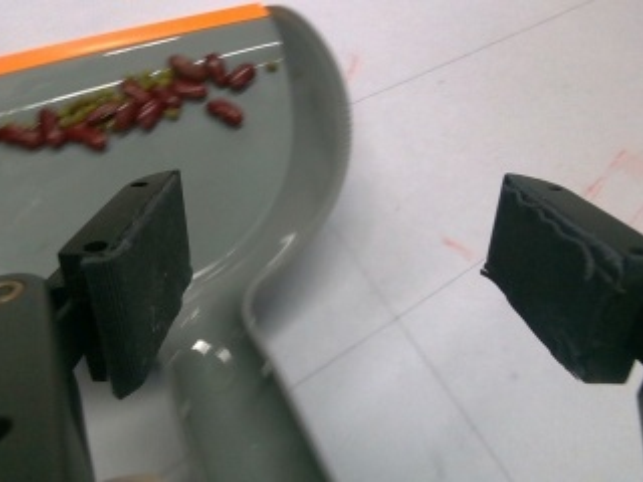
The spot at x=17, y=139 — depth? Report lengths in cm. Answer: 17
Estimate depth: the spot at x=53, y=99. Report lengths in cm. Answer: 18
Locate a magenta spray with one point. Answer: not in frame
Give a pixel on the dustpan handle, and its distance along the optical axis in cm. Answer: x=226, y=400, 14 centimeters
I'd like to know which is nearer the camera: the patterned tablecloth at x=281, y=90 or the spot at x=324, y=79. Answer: not found
